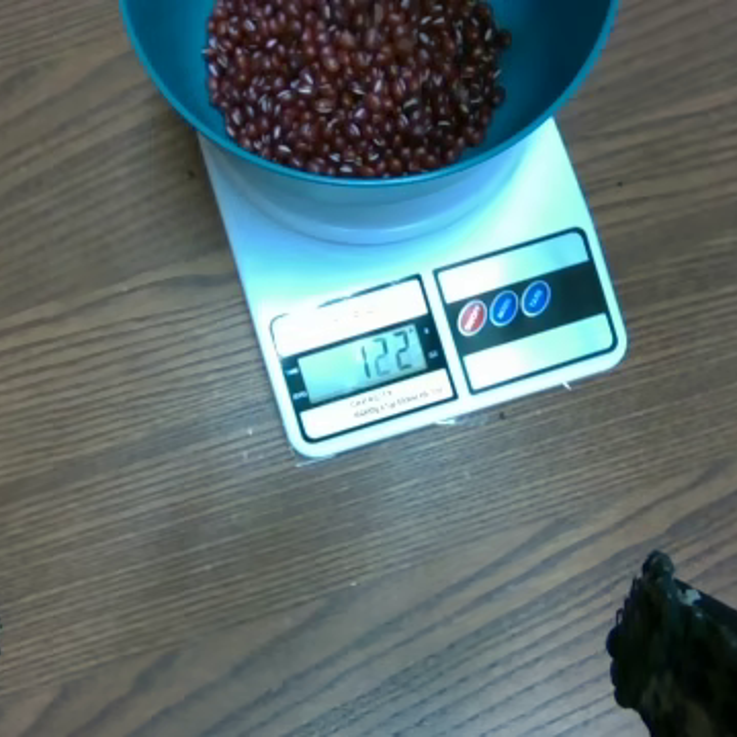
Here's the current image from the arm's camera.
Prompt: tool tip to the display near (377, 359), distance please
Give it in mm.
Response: 194 millimeters

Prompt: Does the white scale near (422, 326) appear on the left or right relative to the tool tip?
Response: right

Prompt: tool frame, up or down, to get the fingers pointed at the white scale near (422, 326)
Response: down

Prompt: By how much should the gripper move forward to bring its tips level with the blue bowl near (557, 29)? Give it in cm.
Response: 20.4 centimeters

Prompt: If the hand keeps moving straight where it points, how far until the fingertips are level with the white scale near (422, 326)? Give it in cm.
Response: 19.2 centimeters

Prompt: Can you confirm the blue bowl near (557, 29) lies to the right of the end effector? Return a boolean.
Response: true

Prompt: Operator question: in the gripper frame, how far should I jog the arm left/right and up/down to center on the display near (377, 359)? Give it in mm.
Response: 26 millimeters to the right, 48 millimeters down

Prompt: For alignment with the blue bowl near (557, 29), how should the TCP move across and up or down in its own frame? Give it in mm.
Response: 89 millimeters to the right, 78 millimeters up

